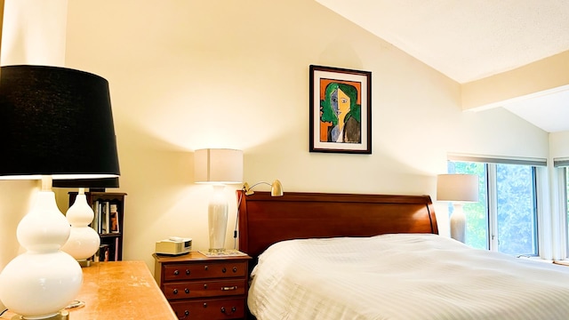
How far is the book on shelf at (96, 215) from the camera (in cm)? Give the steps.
Opposite edges: (97, 200), (96, 232)
True span ~ 21.6 cm
Span in pixels = sqrt((97 - 96)**2 + (232 - 200)**2) = 32 px
Focal length ~ 430 px
Distance = focal length * true span / span in pixels = 430 * 21.6 / 32 = 290.2 cm
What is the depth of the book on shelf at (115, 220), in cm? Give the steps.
Opposite edges: (113, 203), (115, 233)
True span ~ 20.9 cm
Span in pixels = sqrt((115 - 113)**2 + (233 - 203)**2) = 30 px
Distance = focal length * true span / span in pixels = 430 * 20.9 / 30 = 299.6 cm
